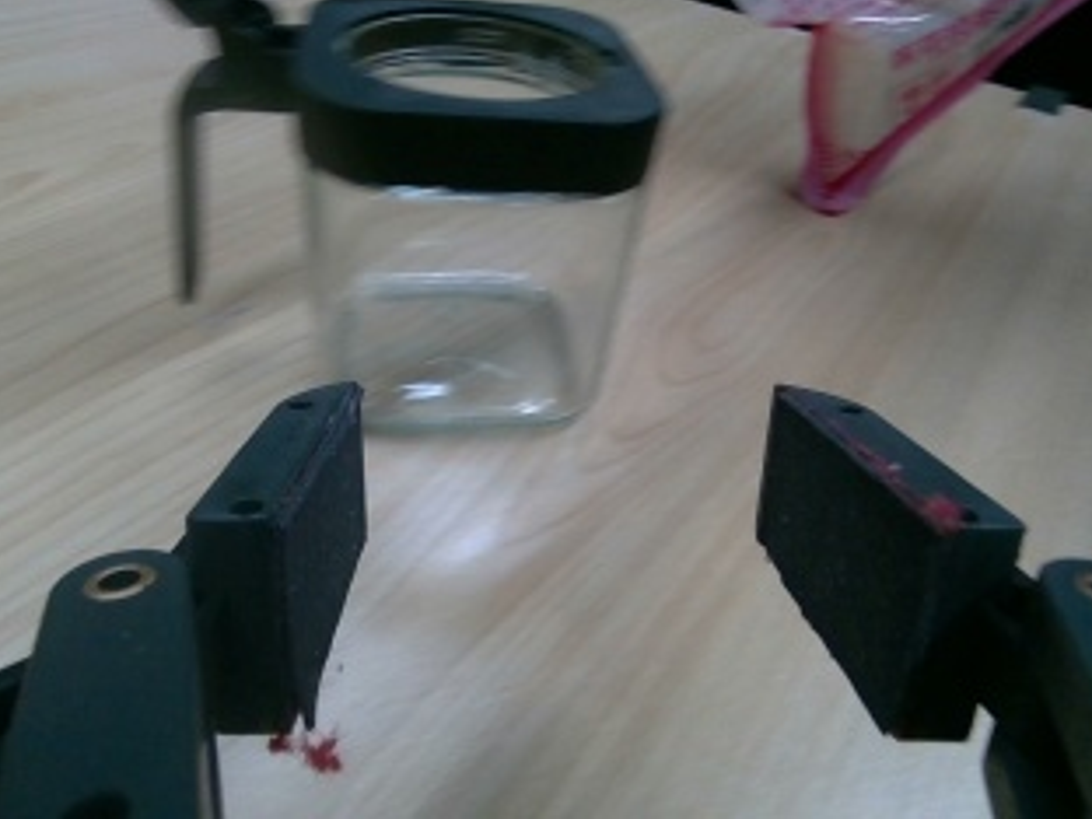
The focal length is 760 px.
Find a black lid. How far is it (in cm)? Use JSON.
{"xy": [393, 134], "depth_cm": 13.4}
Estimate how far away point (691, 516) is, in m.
0.178
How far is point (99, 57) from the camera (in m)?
0.353
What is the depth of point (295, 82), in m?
0.138
